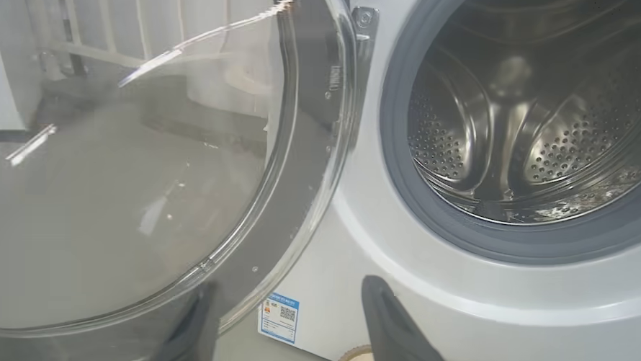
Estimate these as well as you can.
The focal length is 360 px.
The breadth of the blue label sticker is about 2.5 inches.
